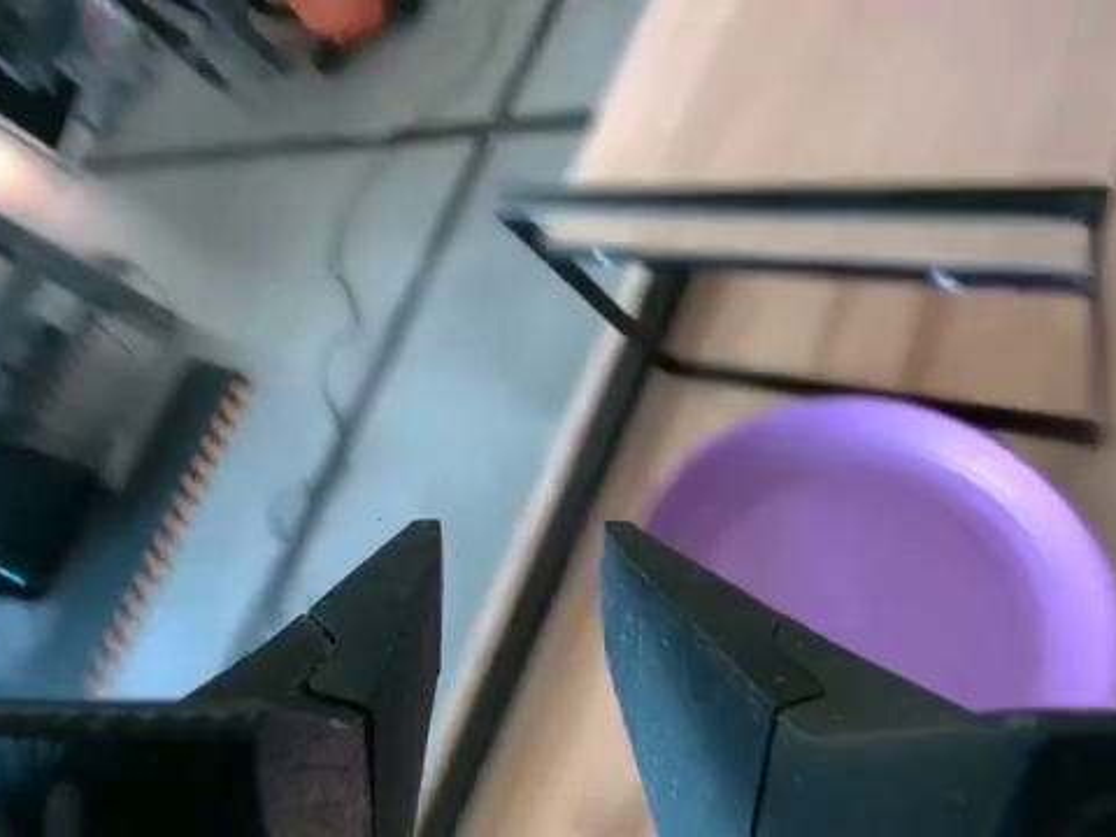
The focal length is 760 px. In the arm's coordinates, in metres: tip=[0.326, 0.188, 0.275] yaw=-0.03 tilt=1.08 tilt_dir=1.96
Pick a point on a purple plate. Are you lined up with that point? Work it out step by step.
Purple plate: pixel (856, 508)
Where the gripper would land if lowered straight down: (921, 781)
Gap right in the picture: about 0.009 m, after correcting for the viewing angle (in raw pixels, the point is left of the landing spot)
Gap up in the picture: about 0.115 m
Picture right, in the arm's axes = (cos(yaw), sin(yaw)) = (cos(-0.03), sin(-0.03)) = (1.000, -0.030)
Picture up, in the arm's axes = (-sin(yaw), cos(yaw)) = (0.030, 1.000)
Move = gap right * picture right + gap up * picture up = 0.009 * (1.000, -0.030) + 0.115 * (0.030, 1.000) = (0.012, 0.115) m
Goal = tip + move = (0.326, 0.188) + (0.012, 0.115) = (0.338, 0.303) m
Distance to move = sqrt(0.012^2 + 0.115^2) = 0.116 m
Lined up (within 0.02 m)? 0.116 >= 0.02, so no
